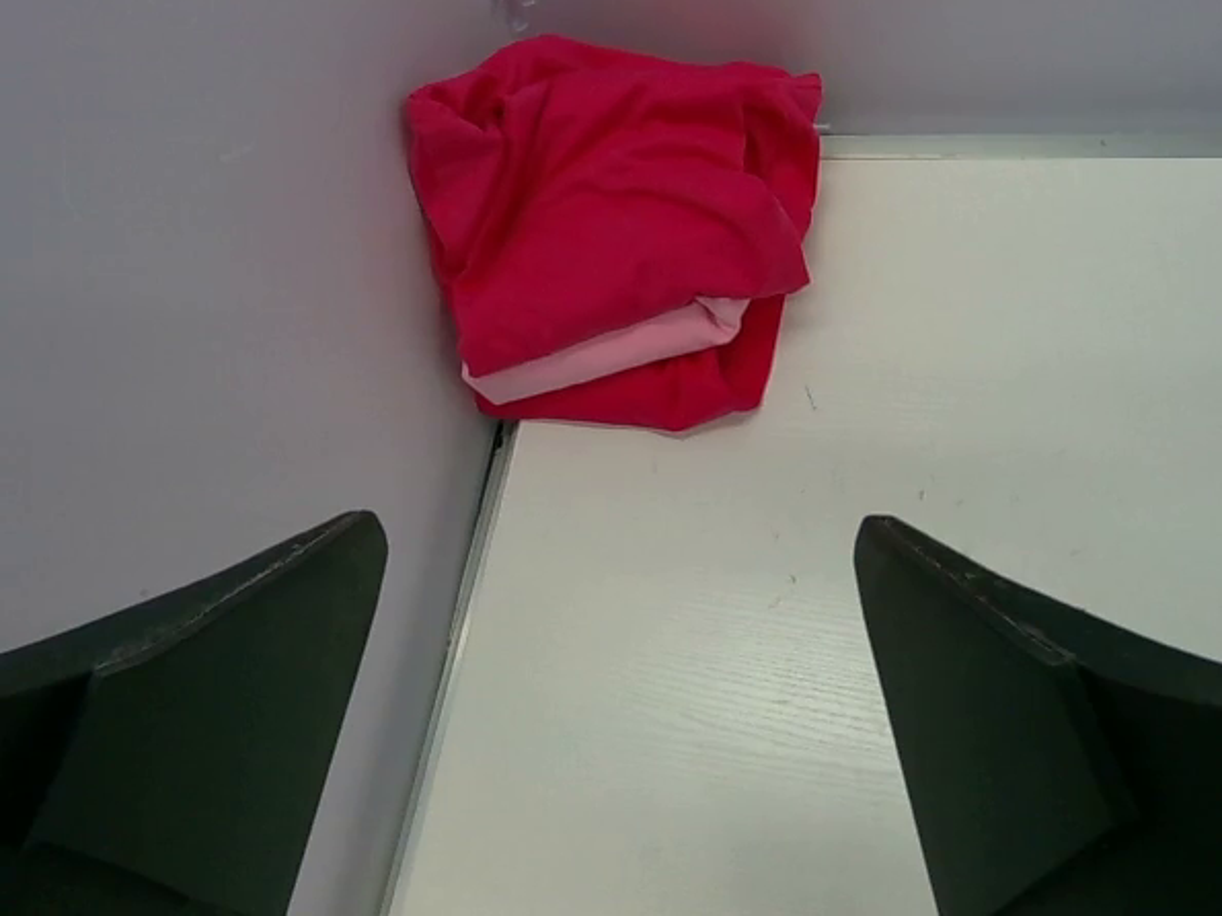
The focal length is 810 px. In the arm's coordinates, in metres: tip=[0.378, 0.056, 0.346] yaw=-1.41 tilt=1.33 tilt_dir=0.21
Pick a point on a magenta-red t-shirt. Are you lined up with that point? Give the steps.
Magenta-red t-shirt: pixel (619, 239)
Going straight down, the gripper lands at: (763, 720)
Error right in the image ≈ -0.058 m
Error up in the image ≈ 0.246 m
Image right, in the arm's axes = (cos(yaw), sin(yaw)) = (cos(-1.41), sin(-1.41)) = (0.160, -0.987)
Image up, in the arm's axes = (-sin(yaw), cos(yaw)) = (0.987, 0.160)
Move = error right * image right + error up * image up = -0.058 * (0.160, -0.987) + 0.246 * (0.987, 0.160) = (0.234, 0.097) m
Target = tip + move = (0.378, 0.056) + (0.234, 0.097) = (0.612, 0.153) m
Length of the move = sqrt(0.234^2 + 0.097^2) = 0.253 m
Lined up (within 0.02 m)? 0.253 >= 0.02, so no
